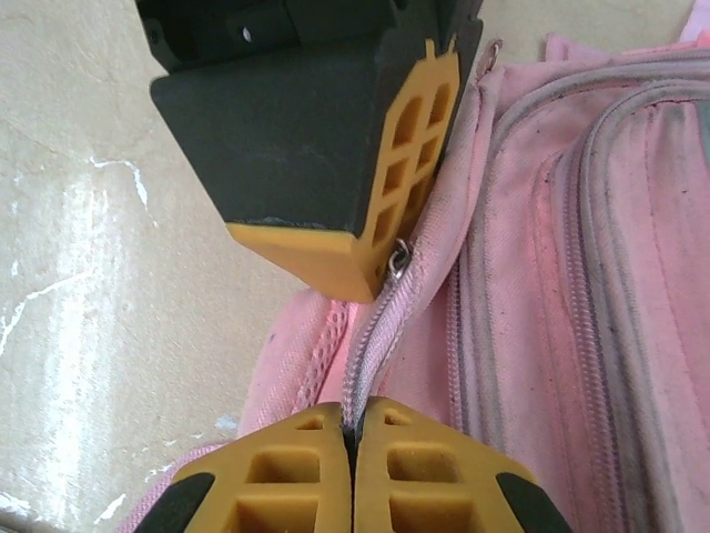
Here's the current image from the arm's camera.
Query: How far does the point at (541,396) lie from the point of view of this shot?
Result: 0.123 metres
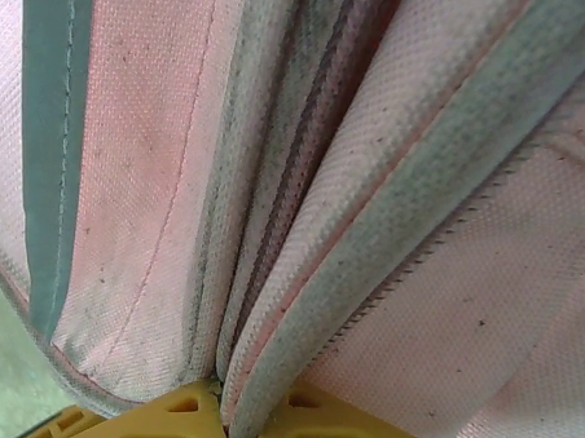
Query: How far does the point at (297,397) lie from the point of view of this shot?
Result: 0.083 metres
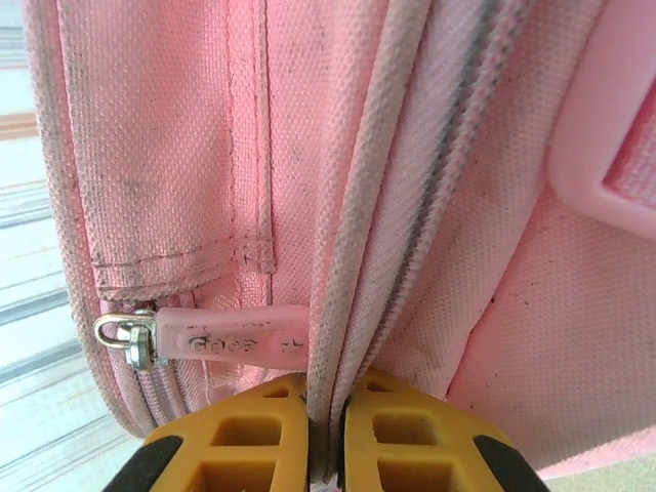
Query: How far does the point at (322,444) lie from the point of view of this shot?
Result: 0.078 metres
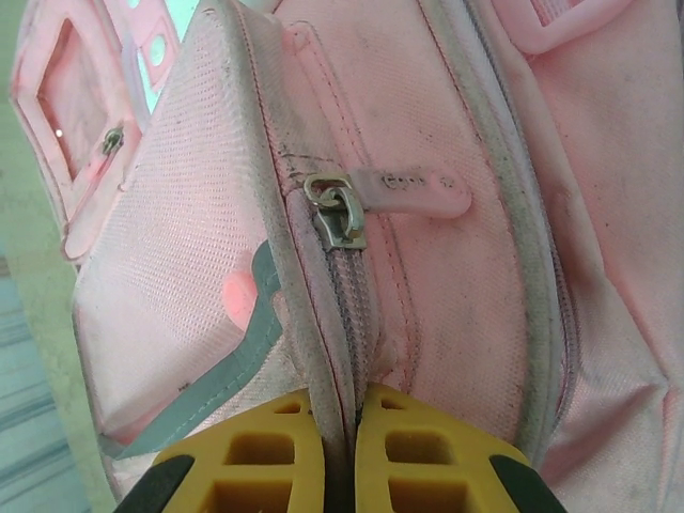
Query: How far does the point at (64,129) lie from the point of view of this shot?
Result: 0.286 metres
